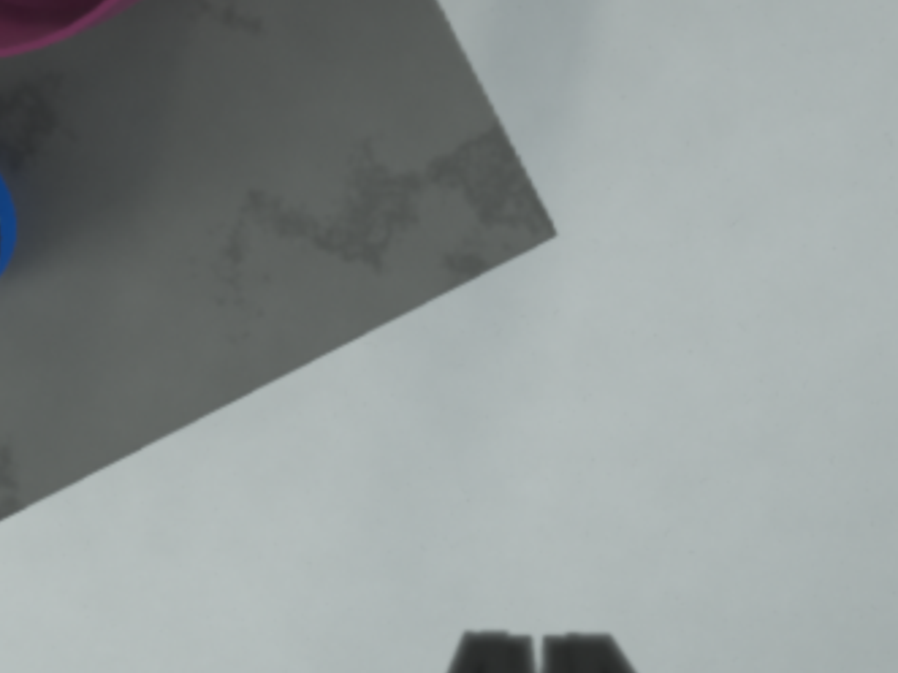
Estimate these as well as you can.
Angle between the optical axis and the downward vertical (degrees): 21 degrees
